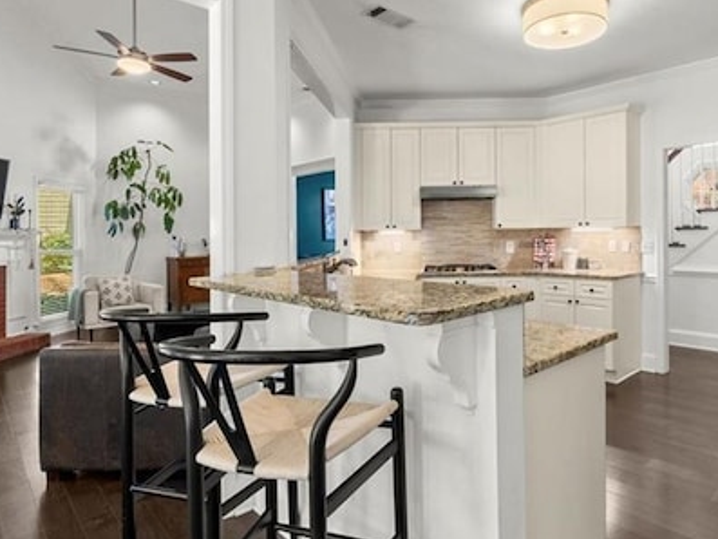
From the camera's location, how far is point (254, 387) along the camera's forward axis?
259 cm

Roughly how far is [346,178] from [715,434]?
4.08 m

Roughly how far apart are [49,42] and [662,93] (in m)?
7.23

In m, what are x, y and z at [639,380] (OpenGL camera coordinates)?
(2.52, -1.00, -4.39)

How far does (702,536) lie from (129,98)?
847 centimetres

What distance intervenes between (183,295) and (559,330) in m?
7.05

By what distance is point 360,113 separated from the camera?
19.6 feet

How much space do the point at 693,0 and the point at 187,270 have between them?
23.4 feet

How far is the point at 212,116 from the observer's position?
2.69 metres

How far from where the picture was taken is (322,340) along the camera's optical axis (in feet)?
6.47

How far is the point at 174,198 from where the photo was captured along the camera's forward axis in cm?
791

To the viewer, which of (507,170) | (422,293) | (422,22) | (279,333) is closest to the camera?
(422,293)

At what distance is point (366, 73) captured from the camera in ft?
16.2

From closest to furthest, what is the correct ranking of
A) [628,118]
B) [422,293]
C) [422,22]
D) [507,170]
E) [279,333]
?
[422,293] < [279,333] < [422,22] < [628,118] < [507,170]

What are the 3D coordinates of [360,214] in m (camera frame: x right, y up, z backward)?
(0.05, 0.61, -5.73)

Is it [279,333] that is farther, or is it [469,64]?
[469,64]

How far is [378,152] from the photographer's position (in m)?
5.61

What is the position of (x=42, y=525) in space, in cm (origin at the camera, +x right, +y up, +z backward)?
(-140, -115, -266)

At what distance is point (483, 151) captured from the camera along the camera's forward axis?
212 inches

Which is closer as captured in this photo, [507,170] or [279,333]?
[279,333]

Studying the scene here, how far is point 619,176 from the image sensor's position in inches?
180

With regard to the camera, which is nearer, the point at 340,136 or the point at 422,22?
the point at 422,22

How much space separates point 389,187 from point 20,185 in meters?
4.34
